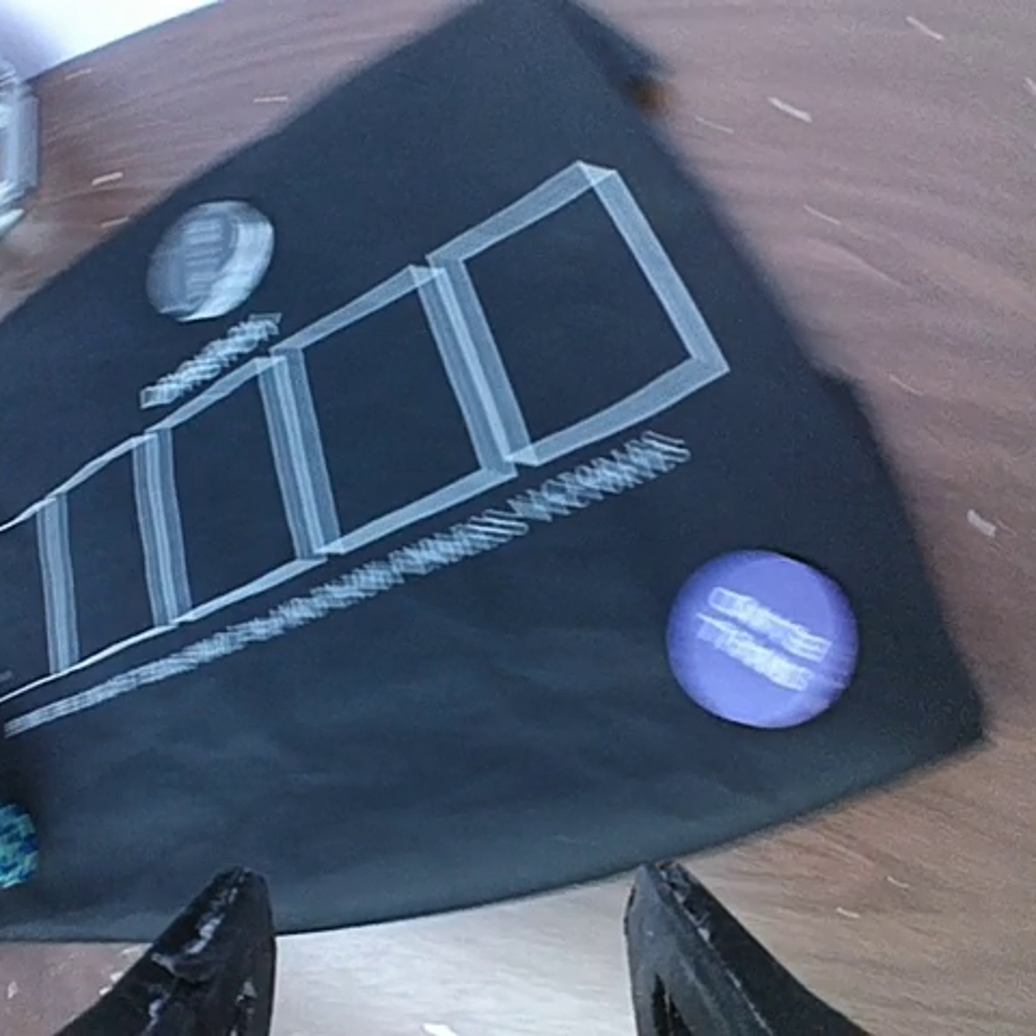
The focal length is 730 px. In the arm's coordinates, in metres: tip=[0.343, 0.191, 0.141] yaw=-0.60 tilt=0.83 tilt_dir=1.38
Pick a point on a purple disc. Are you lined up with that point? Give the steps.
Purple disc: pixel (760, 631)
Going straight down, the gripper lands at: (612, 824)
Gap right in the image ≈ 0.047 m
Gap up in the image ≈ 0.050 m
Image right, in the arm's axes = (cos(yaw), sin(yaw)) = (cos(-0.60), sin(-0.60)) = (0.825, -0.565)
Image up, in the arm's axes = (-sin(yaw), cos(yaw)) = (0.565, 0.825)
Move = gap right × image right + gap up × image up = 0.047 × (0.825, -0.565) + 0.050 × (0.565, 0.825) = (0.067, 0.015) m
Target = tip + move = (0.343, 0.191) + (0.067, 0.015) = (0.410, 0.206) m
Distance to move = √(0.067² + 0.015²) = 0.069 m
Lined up (within 0.02 m)? 0.069 ≥ 0.02, so no
